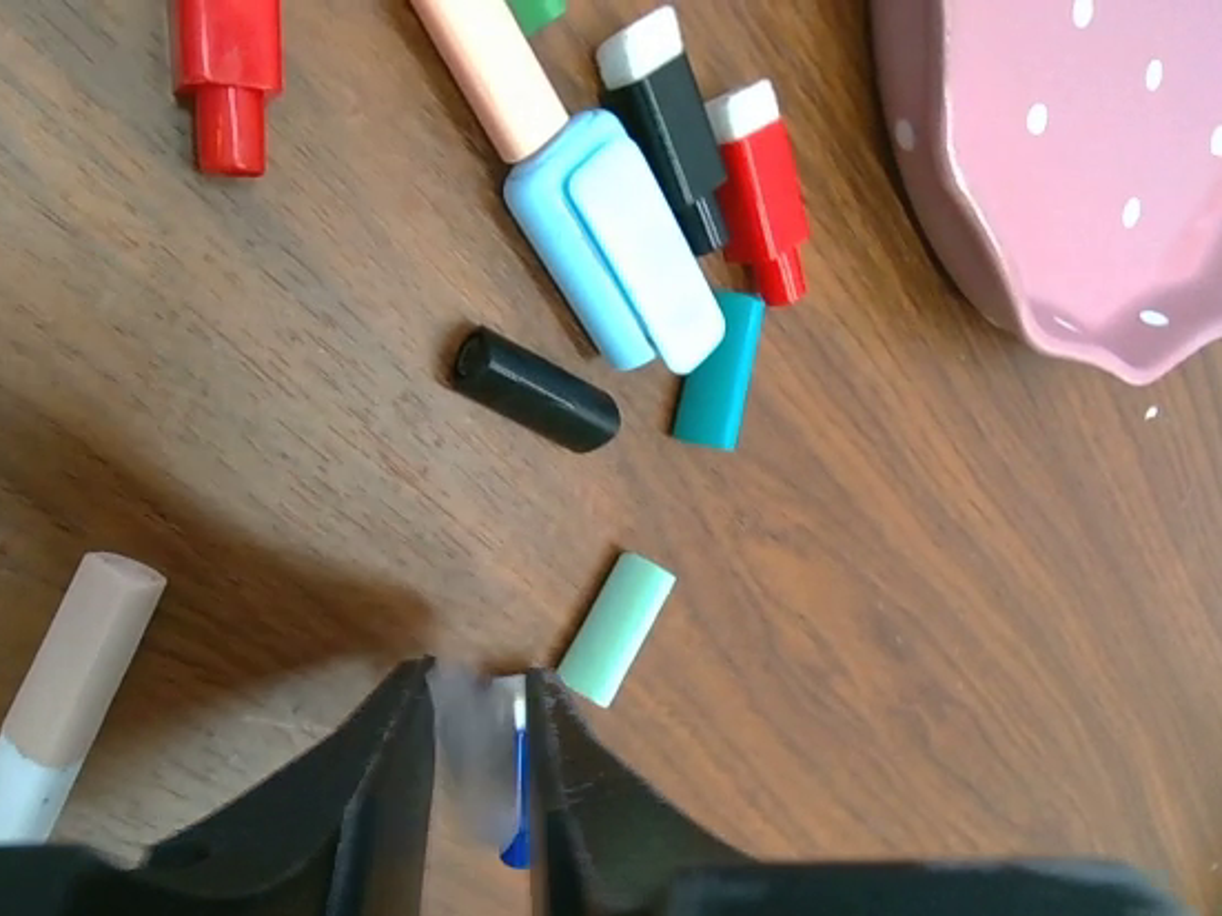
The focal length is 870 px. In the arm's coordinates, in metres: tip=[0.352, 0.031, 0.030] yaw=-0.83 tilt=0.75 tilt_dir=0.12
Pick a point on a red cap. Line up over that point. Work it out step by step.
Red cap: pixel (229, 38)
Spot straight below the gripper: (436, 646)
Gap right in the picture ≈ -0.033 m
Gap up in the picture ≈ 0.095 m
Picture right, in the arm's axes = (cos(yaw), sin(yaw)) = (cos(-0.83), sin(-0.83)) = (0.675, -0.738)
Picture up, in the arm's axes = (-sin(yaw), cos(yaw)) = (0.738, 0.675)
Move = gap right · picture right + gap up · picture up = -0.033 · (0.675, -0.738) + 0.095 · (0.738, 0.675) = (0.048, 0.088) m
New position = tip + move = (0.352, 0.031) + (0.048, 0.088) = (0.400, 0.119) m
Length of the move = √(0.048² + 0.088²) = 0.100 m
Lined up already (within 0.02 m)? 0.100 ≥ 0.02, so no
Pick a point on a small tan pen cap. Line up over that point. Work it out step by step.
Small tan pen cap: pixel (65, 693)
Spot straight below the gripper: (436, 646)
Gap right in the picture ≈ -0.062 m
Gap up in the picture ≈ 0.006 m (measured in the arm's xy plane; from this camera angle, the point appears below the landing spot)
Picture right, in the arm's axes = (cos(yaw), sin(yaw)) = (cos(-0.83), sin(-0.83)) = (0.675, -0.738)
Picture up, in the arm's axes = (-sin(yaw), cos(yaw)) = (0.738, 0.675)
Move = gap right · picture right + gap up · picture up = -0.062 · (0.675, -0.738) + 0.006 · (0.738, 0.675) = (-0.037, 0.050) m
New position = tip + move = (0.352, 0.031) + (-0.037, 0.050) = (0.315, 0.081) m
Length of the move = √((-0.037)² + 0.050²) = 0.062 m
Lined up already (within 0.02 m)? 0.062 ≥ 0.02, so no
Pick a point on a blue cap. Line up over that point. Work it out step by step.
Blue cap: pixel (717, 389)
Spot straight below the gripper: (436, 646)
Gap right in the picture ≈ 0.057 m
Gap up in the picture ≈ 0.047 m
Picture right, in the arm's axes = (cos(yaw), sin(yaw)) = (cos(-0.83), sin(-0.83)) = (0.675, -0.738)
Picture up, in the arm's axes = (-sin(yaw), cos(yaw)) = (0.738, 0.675)
Move = gap right · picture right + gap up · picture up = 0.057 · (0.675, -0.738) + 0.047 · (0.738, 0.675) = (0.073, -0.010) m
New position = tip + move = (0.352, 0.031) + (0.073, -0.010) = (0.425, 0.021) m
Length of the move = √(0.073² + (-0.010)²) = 0.074 m
Lined up already (within 0.02 m)? 0.074 ≥ 0.02, so no
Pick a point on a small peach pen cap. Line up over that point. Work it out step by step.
Small peach pen cap: pixel (480, 43)
Spot straight below the gripper: (436, 646)
Gap right in the picture ≈ 0.003 m
Gap up in the picture ≈ 0.100 m
Picture right, in the arm's axes = (cos(yaw), sin(yaw)) = (cos(-0.83), sin(-0.83)) = (0.675, -0.738)
Picture up, in the arm's axes = (-sin(yaw), cos(yaw)) = (0.738, 0.675)
Move = gap right · picture right + gap up · picture up = 0.003 · (0.675, -0.738) + 0.100 · (0.738, 0.675) = (0.076, 0.065) m
New position = tip + move = (0.352, 0.031) + (0.076, 0.065) = (0.428, 0.096) m
Length of the move = √(0.076² + 0.065²) = 0.100 m
Lined up already (within 0.02 m)? 0.100 ≥ 0.02, so no
